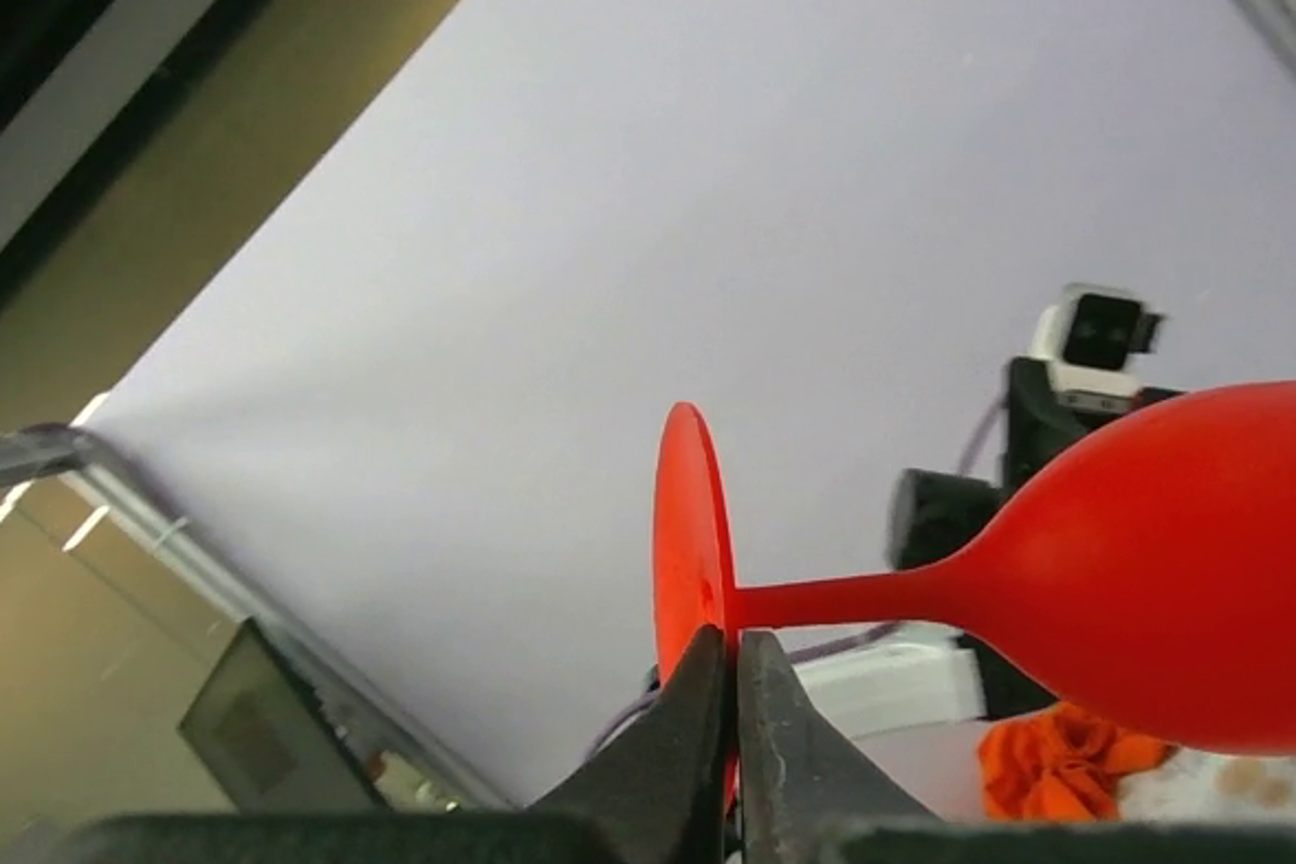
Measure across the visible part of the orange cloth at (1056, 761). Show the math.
Actual size ≈ 16.6 cm
Opposite edges: (979, 759), (1160, 764)
Size in the image = sqrt((1160 - 979)^2 + (764 - 759)^2) = 181 px
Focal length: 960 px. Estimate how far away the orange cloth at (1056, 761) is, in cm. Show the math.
Distance from the camera = focal length * actual size / size in the image = 960 * 16.6 / 181 = 88.0 cm
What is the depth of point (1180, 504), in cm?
17.2
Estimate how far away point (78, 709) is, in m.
2.631
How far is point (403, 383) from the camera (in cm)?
87.3
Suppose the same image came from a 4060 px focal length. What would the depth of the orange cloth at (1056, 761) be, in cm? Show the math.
Distance from the camera = focal length * actual size / size in the image = 4060 * 16.6 / 181 = 372.4 cm
